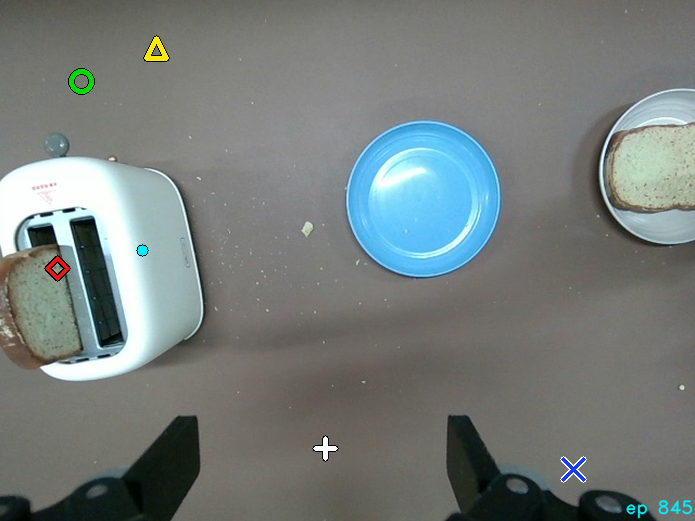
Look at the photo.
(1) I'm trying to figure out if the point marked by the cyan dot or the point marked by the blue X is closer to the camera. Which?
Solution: The point marked by the cyan dot.
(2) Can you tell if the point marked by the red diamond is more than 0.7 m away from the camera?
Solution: No.
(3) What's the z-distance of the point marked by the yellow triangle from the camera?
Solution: 0.539 m.
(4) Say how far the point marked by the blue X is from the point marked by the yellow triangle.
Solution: 0.818 m.
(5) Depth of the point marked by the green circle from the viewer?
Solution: 0.542 m.
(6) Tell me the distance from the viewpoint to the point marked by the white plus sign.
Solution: 0.599 m.
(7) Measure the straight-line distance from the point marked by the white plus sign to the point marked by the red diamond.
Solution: 0.408 m.
